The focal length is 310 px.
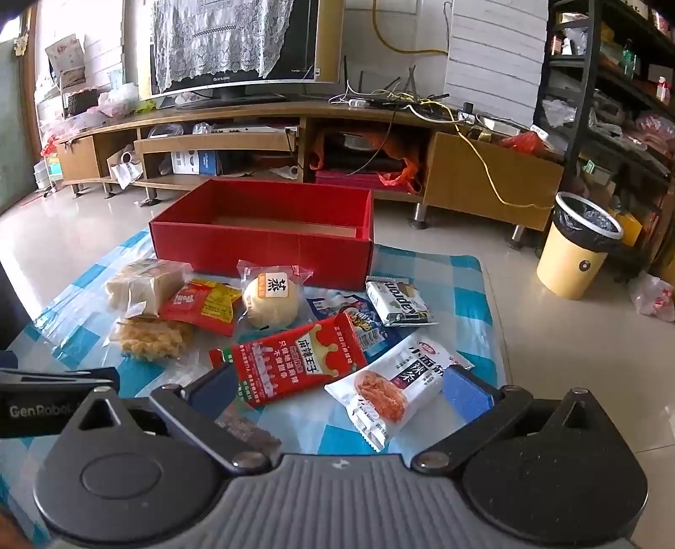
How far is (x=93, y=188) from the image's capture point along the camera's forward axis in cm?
135.6

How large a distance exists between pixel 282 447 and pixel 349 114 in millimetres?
883

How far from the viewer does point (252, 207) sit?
19.59 inches

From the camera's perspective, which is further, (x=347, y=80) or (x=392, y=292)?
(x=347, y=80)

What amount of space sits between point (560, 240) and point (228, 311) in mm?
909

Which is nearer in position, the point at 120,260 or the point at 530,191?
the point at 120,260

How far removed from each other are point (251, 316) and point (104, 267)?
29.2 cm

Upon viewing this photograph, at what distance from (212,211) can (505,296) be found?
0.771 meters

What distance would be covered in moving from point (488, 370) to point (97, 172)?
1712 mm

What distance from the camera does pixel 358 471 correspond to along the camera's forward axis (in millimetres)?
54

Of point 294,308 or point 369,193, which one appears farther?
point 369,193

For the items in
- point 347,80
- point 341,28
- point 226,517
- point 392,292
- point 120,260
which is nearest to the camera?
point 226,517

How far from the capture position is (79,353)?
25.6 cm

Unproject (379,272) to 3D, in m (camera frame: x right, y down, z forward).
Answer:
(0.051, -0.028, 0.407)

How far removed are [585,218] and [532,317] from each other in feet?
1.345

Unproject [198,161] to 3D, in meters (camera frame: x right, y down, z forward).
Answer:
(-0.538, -0.501, 1.032)

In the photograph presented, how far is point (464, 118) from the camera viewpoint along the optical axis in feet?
2.696

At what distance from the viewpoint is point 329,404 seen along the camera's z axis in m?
0.258

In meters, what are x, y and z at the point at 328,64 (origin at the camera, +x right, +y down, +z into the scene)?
(-0.041, -0.786, 0.871)

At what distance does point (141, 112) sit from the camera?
1.155m

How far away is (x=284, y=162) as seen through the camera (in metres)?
1.098

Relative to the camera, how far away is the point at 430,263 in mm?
434

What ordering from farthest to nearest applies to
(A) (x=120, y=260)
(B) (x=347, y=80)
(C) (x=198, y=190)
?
(B) (x=347, y=80)
(C) (x=198, y=190)
(A) (x=120, y=260)
